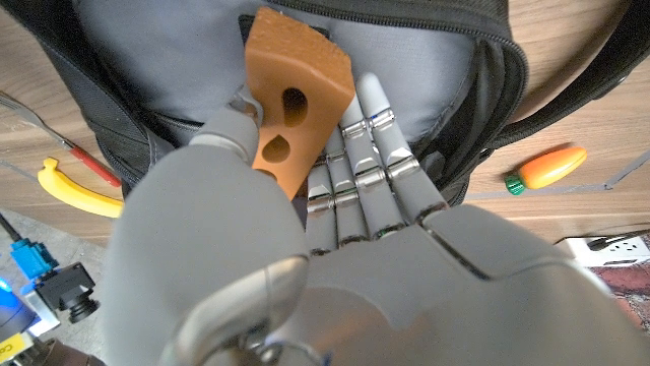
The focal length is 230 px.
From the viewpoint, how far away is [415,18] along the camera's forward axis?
0.11m

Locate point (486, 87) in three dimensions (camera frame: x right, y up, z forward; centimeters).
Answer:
(11.1, 6.1, 14.9)

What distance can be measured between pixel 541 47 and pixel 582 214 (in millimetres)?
415

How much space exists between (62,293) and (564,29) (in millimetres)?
467

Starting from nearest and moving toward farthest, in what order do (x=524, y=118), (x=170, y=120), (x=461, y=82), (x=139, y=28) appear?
(x=139, y=28)
(x=461, y=82)
(x=170, y=120)
(x=524, y=118)

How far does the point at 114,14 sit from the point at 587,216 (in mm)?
746

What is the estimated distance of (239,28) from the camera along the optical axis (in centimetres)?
15.1

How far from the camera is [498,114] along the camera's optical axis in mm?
146

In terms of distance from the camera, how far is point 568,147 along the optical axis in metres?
0.31

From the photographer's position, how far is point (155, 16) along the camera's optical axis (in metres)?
0.14

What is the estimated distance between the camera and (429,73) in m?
0.17

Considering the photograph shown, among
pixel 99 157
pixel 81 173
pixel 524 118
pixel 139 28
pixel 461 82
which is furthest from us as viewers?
pixel 81 173

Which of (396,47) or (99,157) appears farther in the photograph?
(99,157)

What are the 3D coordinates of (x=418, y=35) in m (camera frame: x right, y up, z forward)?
(0.065, 0.093, 0.149)

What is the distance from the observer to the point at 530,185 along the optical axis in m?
0.33

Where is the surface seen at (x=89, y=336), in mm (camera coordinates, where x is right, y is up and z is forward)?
(-652, -383, 640)

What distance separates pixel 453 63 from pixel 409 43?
3.8 centimetres

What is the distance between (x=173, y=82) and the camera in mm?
186

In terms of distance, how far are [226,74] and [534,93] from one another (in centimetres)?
32.5

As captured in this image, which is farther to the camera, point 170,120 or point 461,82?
point 170,120

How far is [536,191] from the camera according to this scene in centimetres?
39.5

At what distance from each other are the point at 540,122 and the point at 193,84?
0.33 meters

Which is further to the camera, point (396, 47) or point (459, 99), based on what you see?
point (459, 99)
